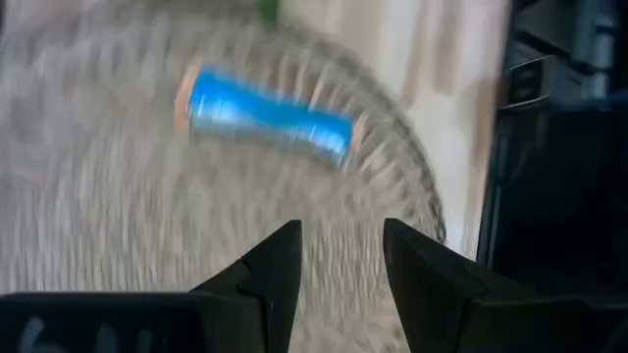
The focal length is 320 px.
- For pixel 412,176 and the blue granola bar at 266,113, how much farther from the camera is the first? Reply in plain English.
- 5.1 centimetres farther.
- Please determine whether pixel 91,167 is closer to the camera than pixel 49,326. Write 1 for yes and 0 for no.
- 0
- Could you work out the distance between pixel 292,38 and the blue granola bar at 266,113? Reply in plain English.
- I'd say 6.9 centimetres.
